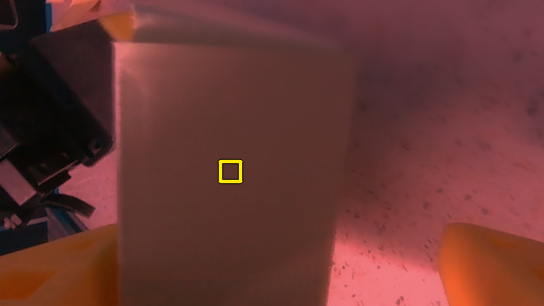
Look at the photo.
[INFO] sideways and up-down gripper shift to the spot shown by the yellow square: 1 cm left and 3 cm up.
